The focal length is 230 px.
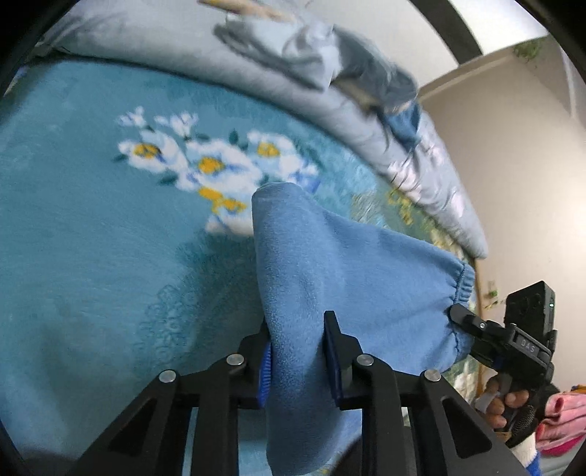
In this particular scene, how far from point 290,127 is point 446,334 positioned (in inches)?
12.41

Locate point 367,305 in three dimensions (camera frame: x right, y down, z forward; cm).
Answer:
(5.3, 3.7, 15.9)

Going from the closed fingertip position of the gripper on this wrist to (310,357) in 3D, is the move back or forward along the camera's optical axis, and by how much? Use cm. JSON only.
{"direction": "back", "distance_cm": 3.5}

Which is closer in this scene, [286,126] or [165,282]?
[165,282]

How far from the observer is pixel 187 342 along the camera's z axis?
145 mm

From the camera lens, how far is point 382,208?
359 mm

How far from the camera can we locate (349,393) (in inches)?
2.61

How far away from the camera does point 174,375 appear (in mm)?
64

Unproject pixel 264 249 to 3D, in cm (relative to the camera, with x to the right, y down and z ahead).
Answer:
(-1.8, -0.3, 12.0)

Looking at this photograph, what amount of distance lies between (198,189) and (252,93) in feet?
0.574

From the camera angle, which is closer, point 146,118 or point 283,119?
point 146,118

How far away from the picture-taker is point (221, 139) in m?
0.209

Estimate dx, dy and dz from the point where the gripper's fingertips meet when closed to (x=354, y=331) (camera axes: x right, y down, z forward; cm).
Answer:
(4.0, 1.8, 1.6)

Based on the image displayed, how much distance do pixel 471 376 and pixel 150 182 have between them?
1.046m

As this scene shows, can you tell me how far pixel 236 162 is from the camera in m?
0.214

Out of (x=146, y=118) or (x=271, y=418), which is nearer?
(x=271, y=418)

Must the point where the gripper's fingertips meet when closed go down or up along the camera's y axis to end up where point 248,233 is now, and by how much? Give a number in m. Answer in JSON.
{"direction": "up", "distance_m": 0.055}

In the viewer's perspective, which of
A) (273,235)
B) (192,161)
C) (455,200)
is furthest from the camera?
(455,200)

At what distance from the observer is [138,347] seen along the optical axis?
0.400ft

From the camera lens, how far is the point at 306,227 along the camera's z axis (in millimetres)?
138

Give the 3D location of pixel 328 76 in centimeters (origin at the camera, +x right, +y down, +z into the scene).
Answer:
(4.5, -25.8, 24.6)

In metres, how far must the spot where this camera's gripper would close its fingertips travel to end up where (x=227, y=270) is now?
0.080

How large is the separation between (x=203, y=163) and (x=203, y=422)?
21.0 cm

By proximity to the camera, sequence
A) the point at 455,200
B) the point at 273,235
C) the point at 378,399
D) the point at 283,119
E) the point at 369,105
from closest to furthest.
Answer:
the point at 378,399 → the point at 273,235 → the point at 283,119 → the point at 369,105 → the point at 455,200

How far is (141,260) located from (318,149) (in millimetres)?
265

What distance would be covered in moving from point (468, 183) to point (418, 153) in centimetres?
201.9

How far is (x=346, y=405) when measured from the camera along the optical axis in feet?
0.215
